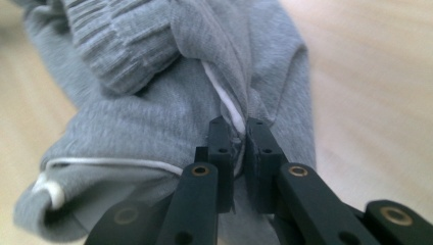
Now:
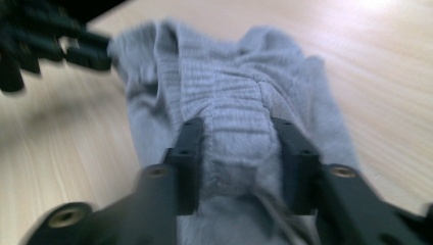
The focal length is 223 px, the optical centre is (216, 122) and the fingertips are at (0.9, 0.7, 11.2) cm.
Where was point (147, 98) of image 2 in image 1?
[42, 7]
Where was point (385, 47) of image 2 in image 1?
out of view
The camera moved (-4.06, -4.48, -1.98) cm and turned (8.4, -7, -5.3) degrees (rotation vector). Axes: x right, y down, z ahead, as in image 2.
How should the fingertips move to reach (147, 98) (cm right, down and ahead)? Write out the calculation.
Match in image 1: (42, 7)
Lens distortion: small
With the camera's turn undone = (42, 7) rotated by (-8.4, 7, 5.3) degrees = (99, 41)
Disparity in y = 41 - 98 = -57 px
Pixels from centre = 41 - 122 = -81 px
Depth = (focal length * move down - pixels from centre * move ahead) / disparity = (223 * (-4.48) - (-81) * (-1.98)) / (-57) = (-999.04 - 160.38) / (-57) = -1159.42 / (-57) = 20.3 cm
Right of the camera = (x - centre x) * depth / focal length = (147 - 216) * 20.3 / 223 = -6.3 cm
Down from the camera = (y - centre y) * depth / focal length = (98 - 122) * 20.3 / 223 = -2.2 cm
From the fingertips = (right, down, depth) - fingertips = (-6.3, -2.2, 20.3) - (0.9, 0.7, 11.2) = (-7.2, -2.9, 9.1) cm
Would the fingertips close on that exact spot? no
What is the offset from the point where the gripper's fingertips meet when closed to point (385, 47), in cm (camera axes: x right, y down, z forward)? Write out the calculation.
Match in image 1: out of view, so can't triangulate
Depth by eye: about 21.5 cm
Right of the camera: about 16.6 cm
Down from the camera: about -7.3 cm
From the fingertips = (right, down, depth) - fingertips = (16.6, -7.3, 21.5) - (0.9, 0.7, 11.2) = (15.7, -8.0, 10.3) cm
Would the fingertips close on that exact spot? no
